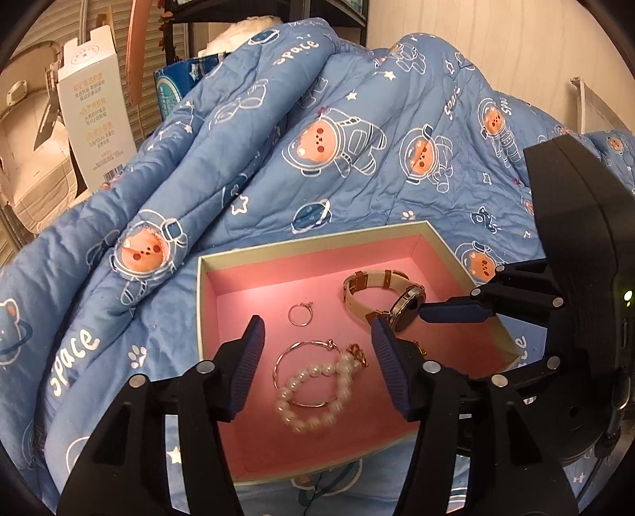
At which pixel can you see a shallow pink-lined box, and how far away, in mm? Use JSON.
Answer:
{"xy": [302, 248], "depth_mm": 187}

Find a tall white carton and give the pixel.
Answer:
[97,107]

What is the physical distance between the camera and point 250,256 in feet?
0.576

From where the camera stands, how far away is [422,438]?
1.80 inches

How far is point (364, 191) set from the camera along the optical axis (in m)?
0.276

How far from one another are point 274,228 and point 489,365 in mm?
246

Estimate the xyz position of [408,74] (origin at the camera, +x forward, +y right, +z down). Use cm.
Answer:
(22.1, 11.2, -22.2)

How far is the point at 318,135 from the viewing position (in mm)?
228

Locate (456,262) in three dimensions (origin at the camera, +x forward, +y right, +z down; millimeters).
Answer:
(178, 115, 5)

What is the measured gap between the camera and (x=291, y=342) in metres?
0.174

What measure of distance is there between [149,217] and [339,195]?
201 mm

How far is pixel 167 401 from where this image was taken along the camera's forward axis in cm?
6.0

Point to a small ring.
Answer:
[300,314]

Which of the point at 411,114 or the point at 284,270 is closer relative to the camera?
the point at 284,270

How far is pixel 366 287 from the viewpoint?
21.2 centimetres

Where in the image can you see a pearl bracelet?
(318, 391)

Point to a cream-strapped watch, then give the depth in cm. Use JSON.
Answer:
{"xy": [381, 296], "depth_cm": 20.8}

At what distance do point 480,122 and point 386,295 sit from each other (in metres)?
0.341

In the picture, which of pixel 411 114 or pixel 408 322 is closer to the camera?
pixel 408 322

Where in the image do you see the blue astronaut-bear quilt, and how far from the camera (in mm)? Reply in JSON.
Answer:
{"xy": [337, 131], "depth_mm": 227}

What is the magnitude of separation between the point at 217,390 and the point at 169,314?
138mm

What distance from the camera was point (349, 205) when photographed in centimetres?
27.7

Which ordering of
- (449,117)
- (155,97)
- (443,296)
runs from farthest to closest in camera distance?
(155,97)
(449,117)
(443,296)
